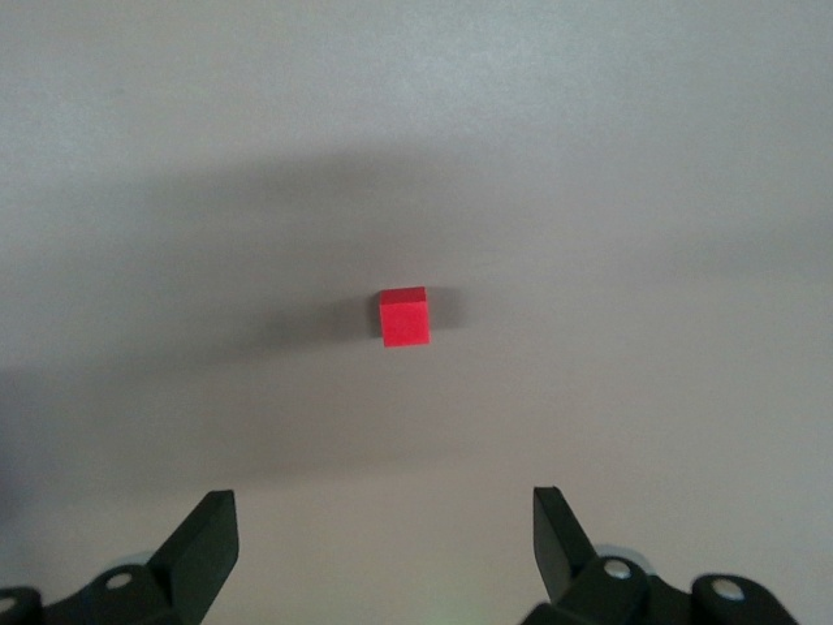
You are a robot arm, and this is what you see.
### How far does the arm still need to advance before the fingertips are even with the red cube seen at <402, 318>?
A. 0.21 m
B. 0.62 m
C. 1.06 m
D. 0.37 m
A.

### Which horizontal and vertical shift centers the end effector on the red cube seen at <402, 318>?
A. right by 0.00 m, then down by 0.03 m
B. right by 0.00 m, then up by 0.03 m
B.

